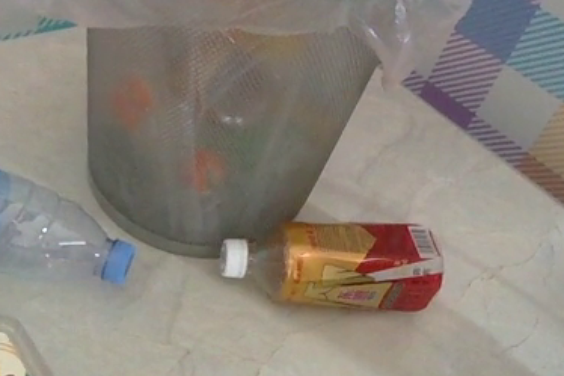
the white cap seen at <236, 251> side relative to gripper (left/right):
left
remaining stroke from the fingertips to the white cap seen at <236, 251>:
31.1 cm
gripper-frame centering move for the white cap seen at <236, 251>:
left 3.9 cm and down 22.0 cm
